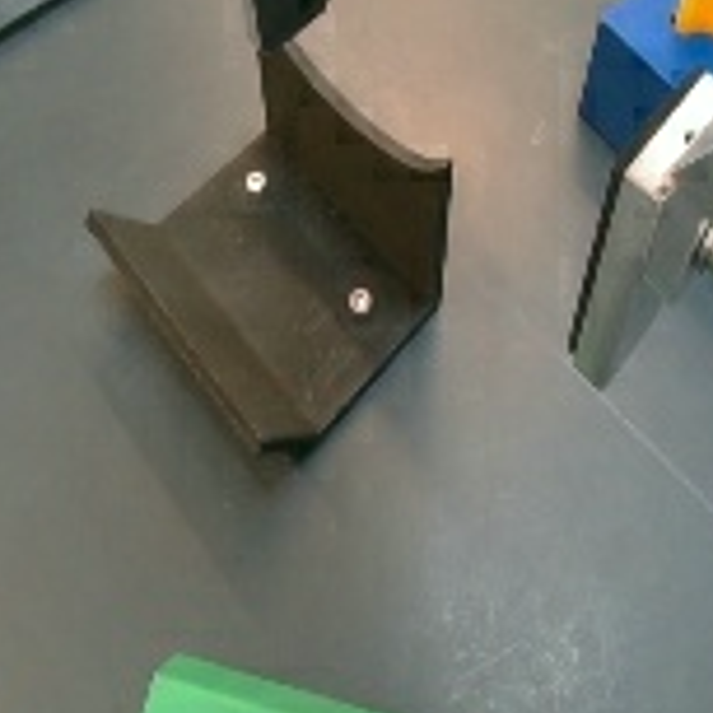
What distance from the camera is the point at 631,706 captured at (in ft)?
0.88

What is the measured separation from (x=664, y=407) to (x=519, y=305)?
73 millimetres

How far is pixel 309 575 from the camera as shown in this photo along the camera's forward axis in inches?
11.57

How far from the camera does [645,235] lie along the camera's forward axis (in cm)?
10.9

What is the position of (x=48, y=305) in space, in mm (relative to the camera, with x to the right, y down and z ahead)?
(-144, -18, 349)

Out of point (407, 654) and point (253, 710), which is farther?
point (407, 654)

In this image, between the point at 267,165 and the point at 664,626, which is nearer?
the point at 664,626

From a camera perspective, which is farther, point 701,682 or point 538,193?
point 538,193

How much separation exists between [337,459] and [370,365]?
0.03 m

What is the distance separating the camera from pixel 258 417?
0.29m

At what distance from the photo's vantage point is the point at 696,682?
10.69 inches

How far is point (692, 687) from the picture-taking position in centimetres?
27.1

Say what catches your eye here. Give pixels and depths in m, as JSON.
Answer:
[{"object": "fixture", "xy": [281, 267], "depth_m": 0.345}]

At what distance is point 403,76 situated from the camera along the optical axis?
406 mm

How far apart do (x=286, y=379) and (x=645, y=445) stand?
15.7 centimetres

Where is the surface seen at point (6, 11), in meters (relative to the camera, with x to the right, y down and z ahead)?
(-0.201, -0.149, 0.419)

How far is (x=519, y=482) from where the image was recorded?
1.005 feet

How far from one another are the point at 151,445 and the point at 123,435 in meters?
0.01
